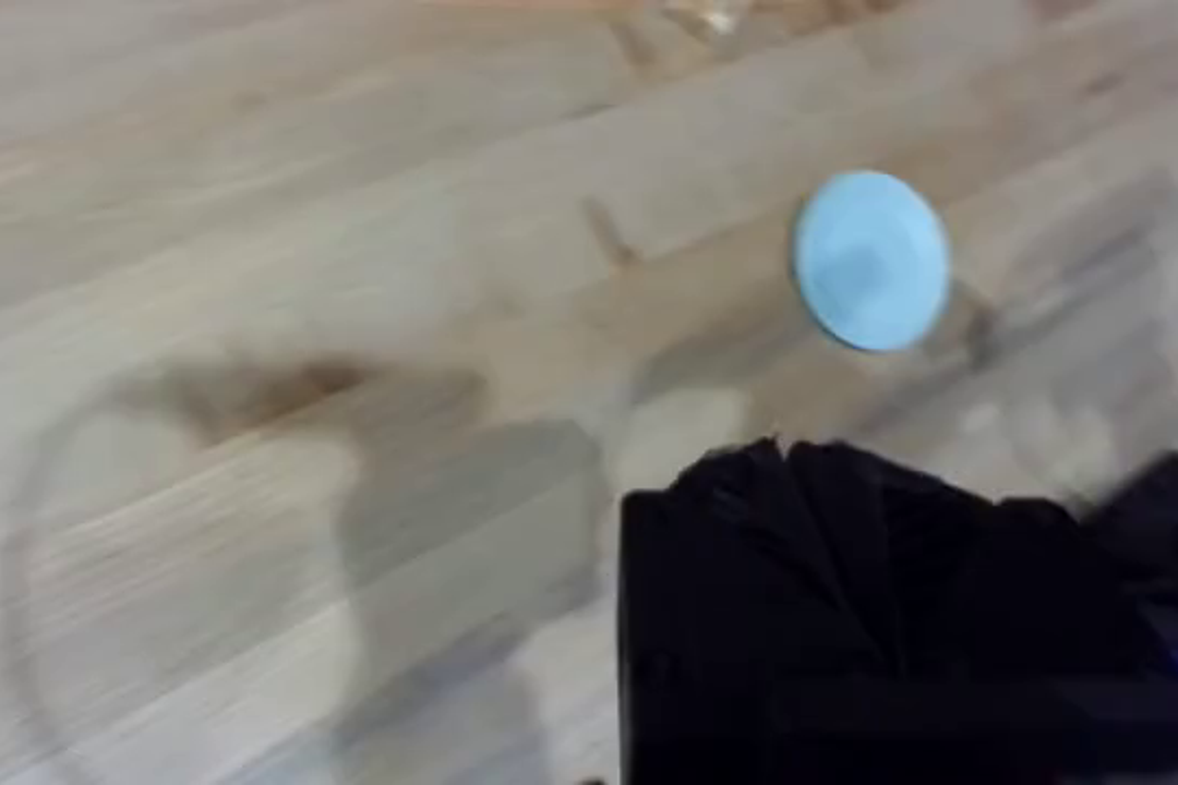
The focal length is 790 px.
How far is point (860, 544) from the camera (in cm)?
15.8
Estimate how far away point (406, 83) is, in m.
0.411
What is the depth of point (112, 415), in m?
0.353
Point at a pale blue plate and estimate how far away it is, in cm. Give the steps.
Position in the image: (867, 240)
Endpoints: (871, 173), (871, 349)
Size in pixels = 349 - 173 = 176 px
True size ≈ 11.2 cm
Distance from the camera = focal length · true size / size in pixels = 790 · 11.2 / 176 = 50.3 cm
